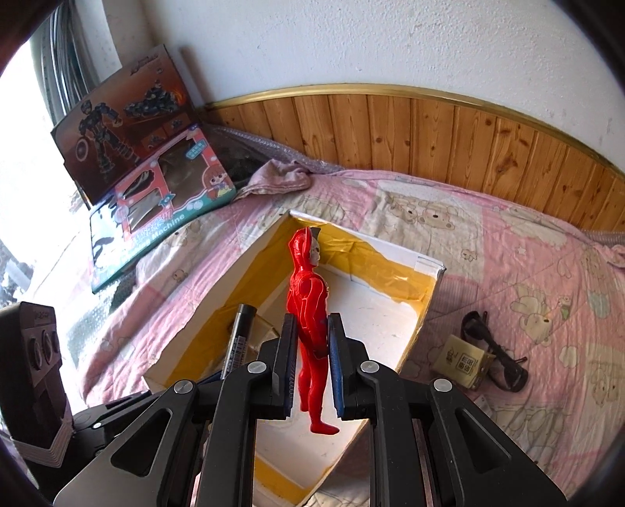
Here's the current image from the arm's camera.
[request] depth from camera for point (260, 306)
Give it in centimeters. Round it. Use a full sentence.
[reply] The distance between the lens and point (260, 306) is 37 cm.
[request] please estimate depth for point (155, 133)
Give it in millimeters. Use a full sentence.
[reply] Measured from the camera, point (155, 133) is 534 mm away.
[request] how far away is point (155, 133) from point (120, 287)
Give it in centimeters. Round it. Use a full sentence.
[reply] Point (120, 287) and point (155, 133) are 45 cm apart.
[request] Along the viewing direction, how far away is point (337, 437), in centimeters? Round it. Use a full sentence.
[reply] The depth of point (337, 437) is 24 cm.
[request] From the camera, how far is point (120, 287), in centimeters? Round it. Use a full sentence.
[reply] Looking through the camera, point (120, 287) is about 45 cm away.
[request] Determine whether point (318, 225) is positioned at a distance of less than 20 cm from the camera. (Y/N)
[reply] N
